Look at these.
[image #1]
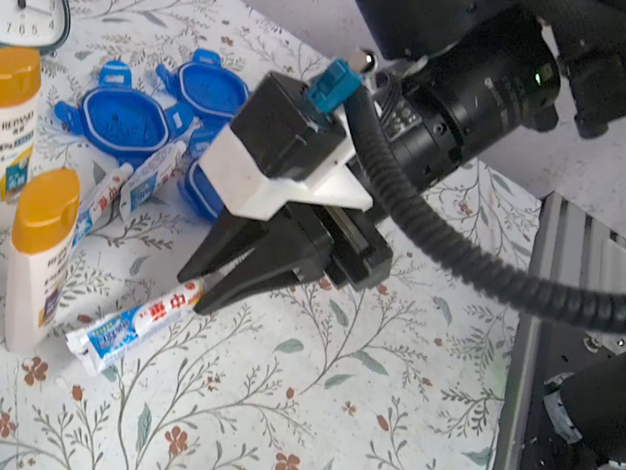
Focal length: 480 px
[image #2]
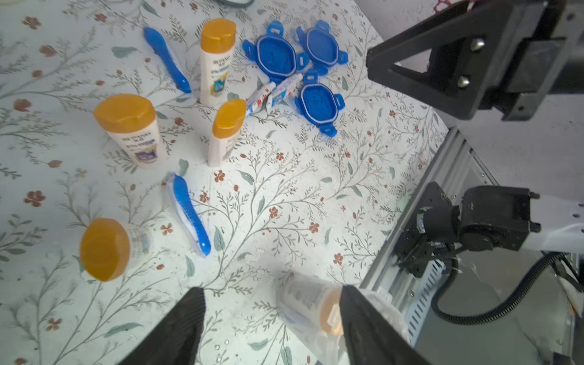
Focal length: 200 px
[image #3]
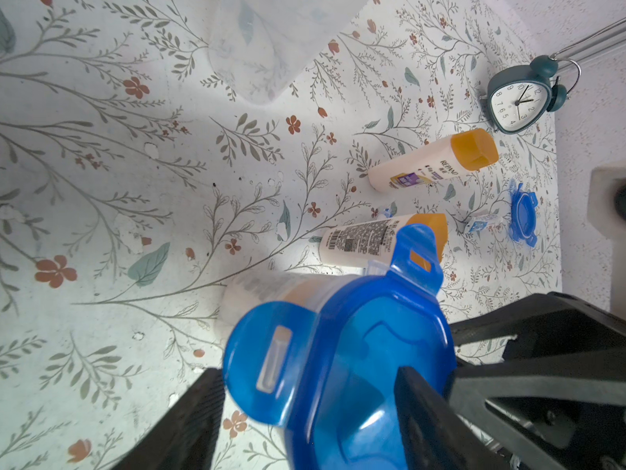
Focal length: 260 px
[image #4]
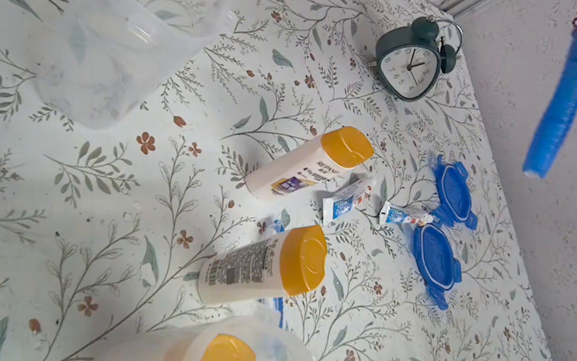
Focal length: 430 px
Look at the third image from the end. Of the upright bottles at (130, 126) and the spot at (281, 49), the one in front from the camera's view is the upright bottles at (130, 126).
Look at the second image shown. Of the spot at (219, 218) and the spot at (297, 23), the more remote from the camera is the spot at (297, 23).
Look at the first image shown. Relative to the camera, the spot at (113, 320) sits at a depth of 26.0 cm.
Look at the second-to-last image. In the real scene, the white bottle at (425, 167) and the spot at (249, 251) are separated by 17.2 cm, point to point.
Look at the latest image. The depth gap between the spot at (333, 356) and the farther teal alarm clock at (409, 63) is 19.0 cm.
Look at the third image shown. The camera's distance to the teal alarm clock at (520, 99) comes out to 41.3 cm.
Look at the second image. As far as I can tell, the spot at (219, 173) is 29.5 cm from the camera.
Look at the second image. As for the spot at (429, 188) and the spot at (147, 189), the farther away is the spot at (429, 188).
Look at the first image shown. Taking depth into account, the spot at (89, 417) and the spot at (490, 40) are 26.9 cm apart.
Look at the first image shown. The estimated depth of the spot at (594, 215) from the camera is 71.6 cm.
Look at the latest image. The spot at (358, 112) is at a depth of 53.8 cm.
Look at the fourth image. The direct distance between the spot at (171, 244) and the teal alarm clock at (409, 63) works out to 42.0 cm.
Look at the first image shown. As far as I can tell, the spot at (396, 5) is 23.7 cm from the camera.
